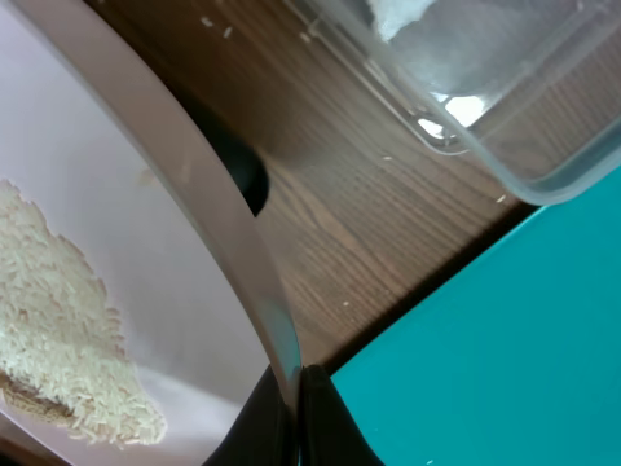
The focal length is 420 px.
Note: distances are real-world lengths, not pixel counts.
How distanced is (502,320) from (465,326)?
0.094 ft

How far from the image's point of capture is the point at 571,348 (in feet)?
1.093

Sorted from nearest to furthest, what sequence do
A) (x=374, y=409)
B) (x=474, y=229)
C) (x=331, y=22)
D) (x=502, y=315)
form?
(x=331, y=22), (x=474, y=229), (x=502, y=315), (x=374, y=409)

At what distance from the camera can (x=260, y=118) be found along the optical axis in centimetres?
25.5

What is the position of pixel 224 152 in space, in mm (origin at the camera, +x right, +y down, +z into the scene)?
(-53, -50, 258)

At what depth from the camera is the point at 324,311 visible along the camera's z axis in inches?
12.28

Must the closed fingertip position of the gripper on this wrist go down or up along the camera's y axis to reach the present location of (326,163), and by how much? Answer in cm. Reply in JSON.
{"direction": "up", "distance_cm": 7.8}

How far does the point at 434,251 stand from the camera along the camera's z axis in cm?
29.6

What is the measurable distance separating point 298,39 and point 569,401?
1.170 ft

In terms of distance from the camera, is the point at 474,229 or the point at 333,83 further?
the point at 474,229

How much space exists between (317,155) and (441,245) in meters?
0.108

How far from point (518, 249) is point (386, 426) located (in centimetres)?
18.4

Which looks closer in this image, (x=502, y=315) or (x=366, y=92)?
(x=366, y=92)

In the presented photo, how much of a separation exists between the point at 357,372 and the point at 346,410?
272 mm

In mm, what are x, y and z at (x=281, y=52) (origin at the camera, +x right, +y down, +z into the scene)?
(-17, -104, 241)

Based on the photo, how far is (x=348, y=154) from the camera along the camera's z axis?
10.48 inches

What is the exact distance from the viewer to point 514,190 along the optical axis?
0.167 meters

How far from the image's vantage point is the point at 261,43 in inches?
9.40

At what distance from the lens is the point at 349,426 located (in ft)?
0.214

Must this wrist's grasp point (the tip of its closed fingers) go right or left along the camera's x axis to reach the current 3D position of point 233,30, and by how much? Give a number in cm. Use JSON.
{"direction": "left", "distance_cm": 3.9}

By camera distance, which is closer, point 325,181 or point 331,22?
point 331,22

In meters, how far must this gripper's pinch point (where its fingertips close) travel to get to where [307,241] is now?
0.196

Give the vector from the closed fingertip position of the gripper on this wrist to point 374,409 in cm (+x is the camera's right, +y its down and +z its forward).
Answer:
(5.7, 11.2, 25.2)

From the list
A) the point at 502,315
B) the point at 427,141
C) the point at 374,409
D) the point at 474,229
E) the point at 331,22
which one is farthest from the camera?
the point at 374,409

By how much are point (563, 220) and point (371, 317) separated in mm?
147

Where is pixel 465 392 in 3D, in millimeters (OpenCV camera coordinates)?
(126, 131, 346)

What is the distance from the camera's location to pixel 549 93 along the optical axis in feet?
0.840
